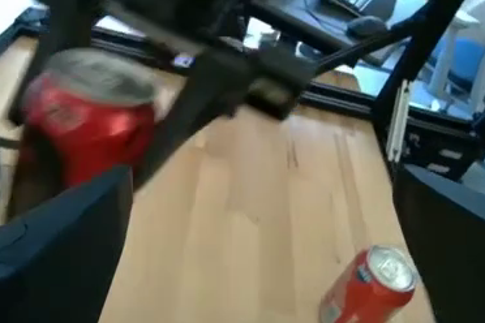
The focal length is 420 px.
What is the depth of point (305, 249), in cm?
57.7
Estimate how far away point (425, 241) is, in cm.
9.1
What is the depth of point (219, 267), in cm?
52.4
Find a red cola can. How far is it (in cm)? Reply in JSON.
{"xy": [90, 97], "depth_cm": 17.8}
